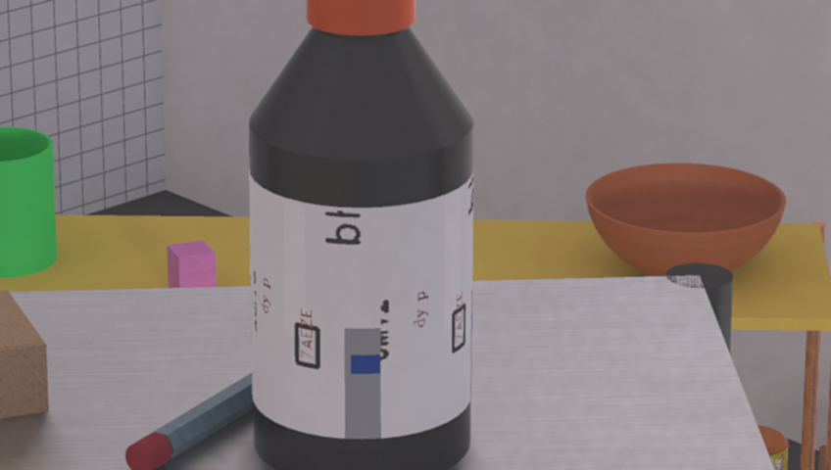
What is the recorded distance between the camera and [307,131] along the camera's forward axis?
0.96 metres

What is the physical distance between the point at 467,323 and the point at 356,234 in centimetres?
5.3

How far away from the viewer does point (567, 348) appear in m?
1.09

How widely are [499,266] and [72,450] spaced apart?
5.780ft

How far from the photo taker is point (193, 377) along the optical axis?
1065mm

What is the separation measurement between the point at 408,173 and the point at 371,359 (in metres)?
0.06

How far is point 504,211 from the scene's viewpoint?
15.805 feet

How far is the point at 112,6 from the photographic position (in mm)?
5192

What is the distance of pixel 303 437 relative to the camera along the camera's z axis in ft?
3.26

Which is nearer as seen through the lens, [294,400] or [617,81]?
[294,400]

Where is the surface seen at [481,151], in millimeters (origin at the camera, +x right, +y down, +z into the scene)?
(90, -114, 4820)

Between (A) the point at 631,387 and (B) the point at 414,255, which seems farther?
(A) the point at 631,387

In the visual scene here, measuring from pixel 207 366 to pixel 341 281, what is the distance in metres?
0.11

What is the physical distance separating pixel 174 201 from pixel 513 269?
259.3 centimetres

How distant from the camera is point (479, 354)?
108.2 centimetres

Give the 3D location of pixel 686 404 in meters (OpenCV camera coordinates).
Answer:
(0.080, 0.050, 1.047)

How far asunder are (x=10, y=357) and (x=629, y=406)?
182mm

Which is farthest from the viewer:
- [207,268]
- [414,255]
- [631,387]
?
[207,268]

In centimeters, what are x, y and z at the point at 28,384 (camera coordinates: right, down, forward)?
(-11.3, 4.4, 103.5)

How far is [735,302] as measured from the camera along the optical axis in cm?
270.4

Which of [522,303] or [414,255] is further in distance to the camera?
[522,303]

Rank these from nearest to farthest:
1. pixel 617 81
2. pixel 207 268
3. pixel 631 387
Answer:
1. pixel 631 387
2. pixel 207 268
3. pixel 617 81

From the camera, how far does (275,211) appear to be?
0.97m
